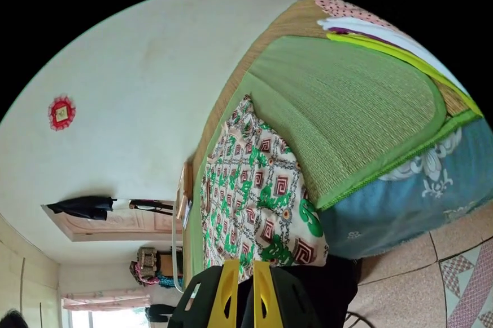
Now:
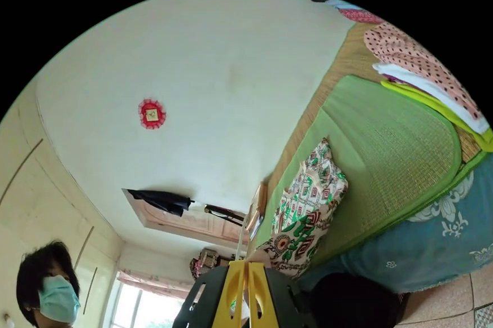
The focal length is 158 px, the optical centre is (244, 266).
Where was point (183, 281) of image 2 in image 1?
[128, 289]
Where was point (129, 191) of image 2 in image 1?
[48, 206]
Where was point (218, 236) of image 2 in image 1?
[150, 231]
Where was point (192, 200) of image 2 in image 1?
[114, 199]
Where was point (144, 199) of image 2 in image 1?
[65, 210]
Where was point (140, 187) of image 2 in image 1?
[59, 199]
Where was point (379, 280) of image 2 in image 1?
[338, 252]
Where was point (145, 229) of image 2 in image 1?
[74, 244]
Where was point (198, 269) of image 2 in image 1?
[139, 271]
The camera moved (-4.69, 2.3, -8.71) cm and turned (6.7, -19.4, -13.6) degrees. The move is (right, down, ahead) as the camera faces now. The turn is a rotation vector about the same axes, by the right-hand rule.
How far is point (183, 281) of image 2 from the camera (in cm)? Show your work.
Same point in image 1: (128, 289)
Lens distortion: too large to triangulate
Depth by eye ≈ 323.6 cm
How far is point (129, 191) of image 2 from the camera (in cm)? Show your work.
Same point in image 1: (48, 206)
Lens distortion: too large to triangulate
Depth by eye ≈ 157.8 cm
